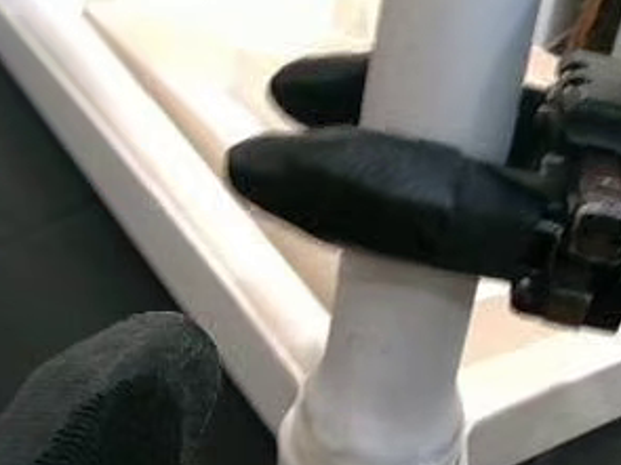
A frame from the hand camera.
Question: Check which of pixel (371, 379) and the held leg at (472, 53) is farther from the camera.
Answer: That's pixel (371, 379).

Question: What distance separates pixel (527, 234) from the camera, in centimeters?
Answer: Roughly 17.9 centimetres.

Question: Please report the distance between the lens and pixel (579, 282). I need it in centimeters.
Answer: The depth is 18.0 centimetres.

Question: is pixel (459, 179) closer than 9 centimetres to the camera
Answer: No

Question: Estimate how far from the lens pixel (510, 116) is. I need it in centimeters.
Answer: Estimated at 19.5 centimetres.

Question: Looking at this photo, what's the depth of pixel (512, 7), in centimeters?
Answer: Maybe 18.1 centimetres.

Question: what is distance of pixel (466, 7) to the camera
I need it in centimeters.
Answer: Its depth is about 18.0 centimetres.

